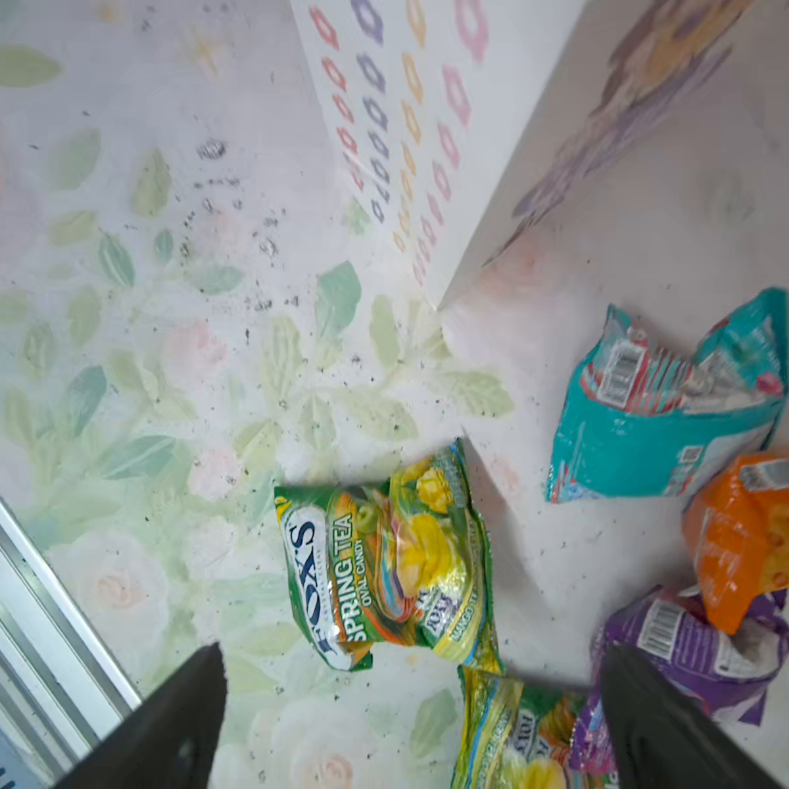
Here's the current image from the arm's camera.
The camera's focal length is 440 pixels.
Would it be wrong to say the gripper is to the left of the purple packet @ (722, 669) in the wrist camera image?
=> No.
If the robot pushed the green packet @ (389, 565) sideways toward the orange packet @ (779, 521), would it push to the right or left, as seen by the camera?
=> Right.
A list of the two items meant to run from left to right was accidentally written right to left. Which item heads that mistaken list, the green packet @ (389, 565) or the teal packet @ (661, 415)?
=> The teal packet.
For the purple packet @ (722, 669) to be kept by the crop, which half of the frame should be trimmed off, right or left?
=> Left.
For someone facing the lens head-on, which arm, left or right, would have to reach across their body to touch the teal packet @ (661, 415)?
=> Right.
